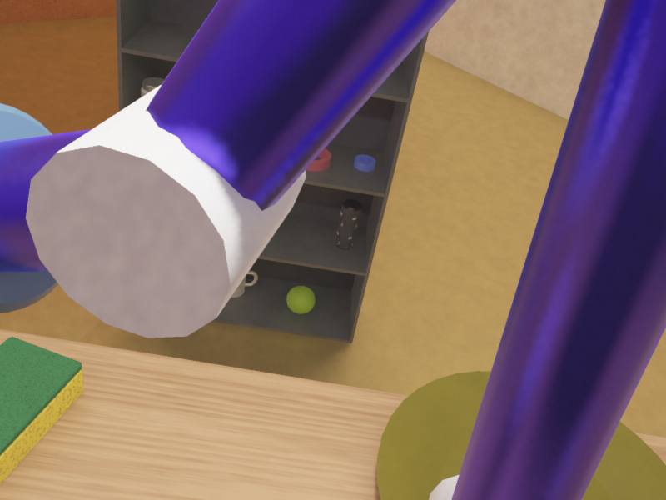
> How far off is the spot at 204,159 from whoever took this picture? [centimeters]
15 centimeters
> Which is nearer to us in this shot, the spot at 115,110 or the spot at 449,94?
the spot at 115,110
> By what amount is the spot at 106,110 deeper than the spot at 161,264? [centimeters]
261 centimeters
